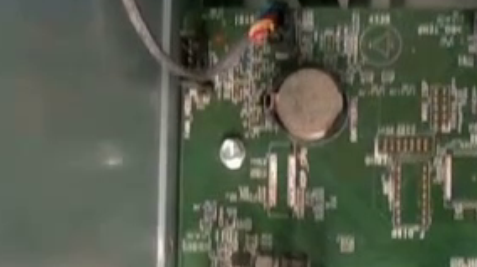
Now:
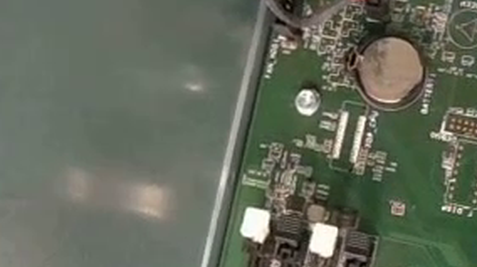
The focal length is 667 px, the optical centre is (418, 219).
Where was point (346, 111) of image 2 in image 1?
[274, 154]
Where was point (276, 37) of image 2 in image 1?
[187, 93]
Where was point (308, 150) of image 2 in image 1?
[243, 202]
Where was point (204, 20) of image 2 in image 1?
[95, 96]
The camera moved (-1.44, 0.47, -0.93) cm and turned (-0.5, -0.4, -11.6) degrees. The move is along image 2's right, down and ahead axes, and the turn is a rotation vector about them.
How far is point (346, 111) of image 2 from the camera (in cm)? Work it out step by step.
Match in image 1: (274, 154)
Lens distortion: small
Without the rotation = (274, 154) rotated by (0.5, 0.4, 11.6) degrees = (295, 121)
Disparity in x = 295 - 346 = -51 px
Pixels from centre = 295 - 418 = -123 px
Depth = (focal length * move right - pixels from centre * move ahead) / disparity = (667 * (-1.44) - (-123) * (-0.93)) / (-51) = (-960.48 - 114.39) / (-51) = -1074.87 / (-51) = 21.1 cm
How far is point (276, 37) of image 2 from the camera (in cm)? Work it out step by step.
Match in image 1: (187, 93)
Lens distortion: small
Without the rotation = (187, 93) rotated by (0.5, 0.4, 11.6) degrees = (222, 44)
Disparity in x = 222 - 276 = -54 px
Pixels from centre = 222 - 418 = -196 px
Depth = (focal length * move right - pixels from centre * move ahead) / disparity = (667 * (-1.44) - (-196) * (-0.93)) / (-54) = (-960.48 - 182.28) / (-54) = -1142.76 / (-54) = 21.2 cm
